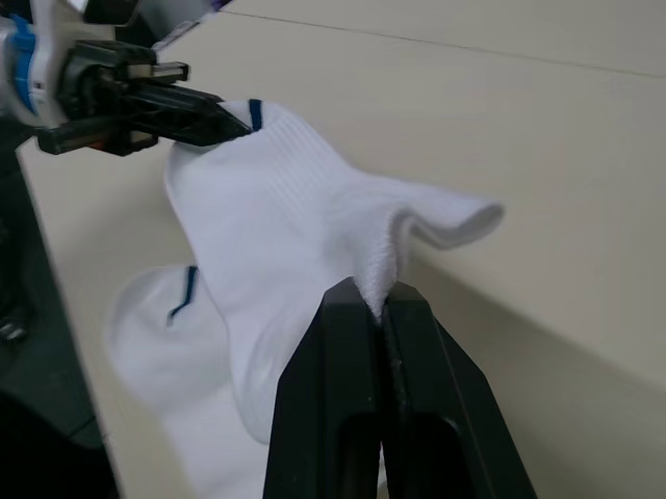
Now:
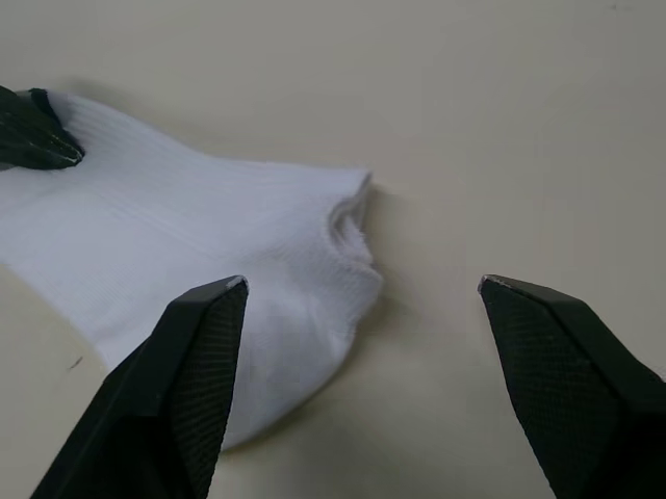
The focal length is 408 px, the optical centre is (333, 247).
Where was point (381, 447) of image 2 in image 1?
out of view
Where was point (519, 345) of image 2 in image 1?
on the gripper
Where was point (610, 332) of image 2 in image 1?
on the gripper
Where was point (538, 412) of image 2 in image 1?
on the gripper
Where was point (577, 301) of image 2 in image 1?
on the gripper
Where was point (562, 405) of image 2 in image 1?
on the gripper
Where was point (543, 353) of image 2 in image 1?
on the gripper
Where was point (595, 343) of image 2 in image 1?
on the gripper
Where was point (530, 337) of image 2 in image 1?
on the gripper
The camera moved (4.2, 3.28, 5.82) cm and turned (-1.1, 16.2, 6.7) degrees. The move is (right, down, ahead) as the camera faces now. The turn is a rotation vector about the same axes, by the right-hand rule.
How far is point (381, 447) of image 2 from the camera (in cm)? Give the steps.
In image 1: out of view, so can't triangulate
Estimated depth ≈ 9.9 cm
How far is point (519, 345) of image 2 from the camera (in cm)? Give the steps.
In image 1: it moves with the camera, so can't triangulate
Estimated depth ≈ 8.3 cm
